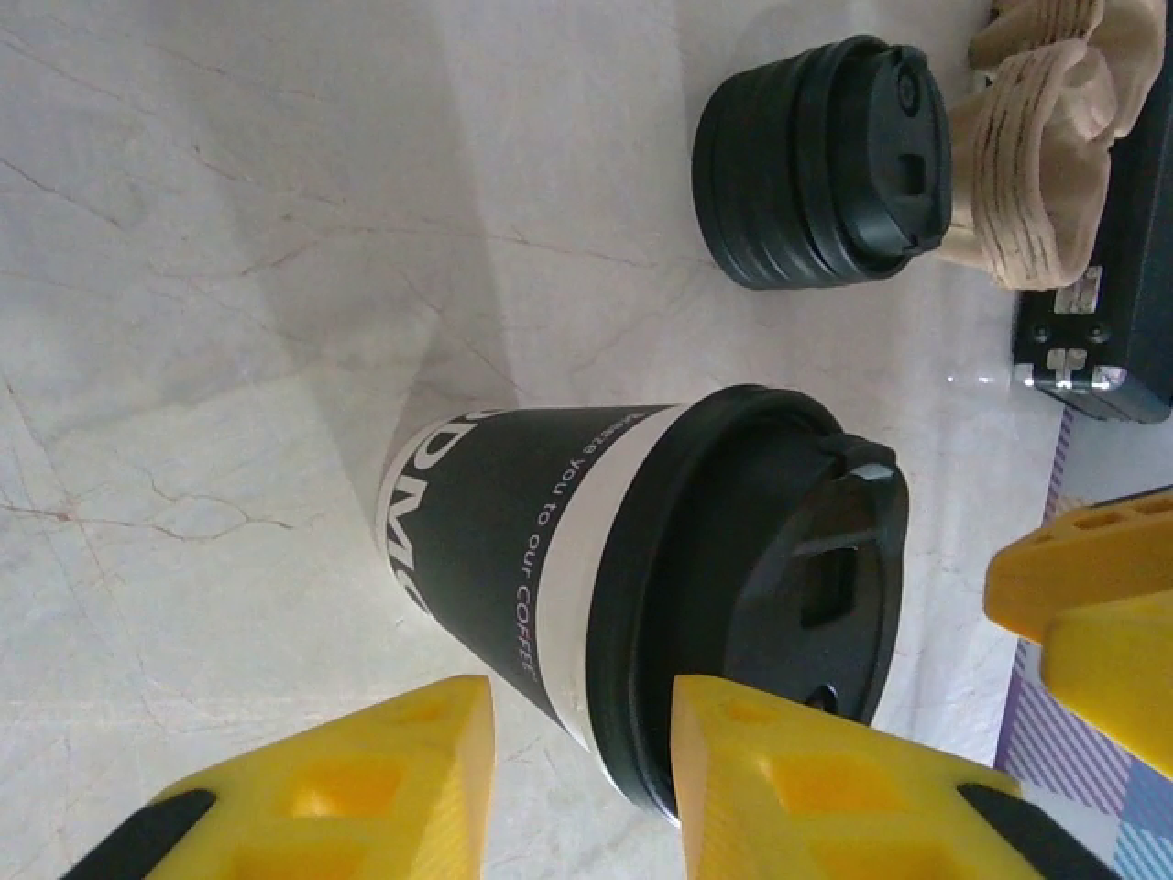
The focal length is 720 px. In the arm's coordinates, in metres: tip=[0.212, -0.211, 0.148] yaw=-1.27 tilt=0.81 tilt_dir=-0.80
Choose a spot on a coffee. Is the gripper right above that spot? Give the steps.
Coffee: at (550, 550)
Spot straight below the gripper: (239, 535)
Offset right in the image ≈ 0.024 m
Offset up in the image ≈ 0.010 m (as if seen from straight overhead; perspective puts the point's pixel below the landing spot)
Image right, in the arm's axes = (cos(yaw), sin(yaw)) = (cos(-1.27), sin(-1.27)) = (0.296, -0.955)
Image up, in the arm's axes = (-sin(yaw), cos(yaw)) = (0.955, 0.296)
Move = offset right * image right + offset up * image up = 0.024 * (0.296, -0.955) + 0.010 * (0.955, 0.296) = (0.017, -0.020) m
Target = tip + move = (0.212, -0.211) + (0.017, -0.020) = (0.229, -0.231) m
Distance to move = sqrt(0.017^2 + (-0.020)^2) = 0.026 m
Lined up (within 0.02 m)? 0.026 >= 0.02, so no
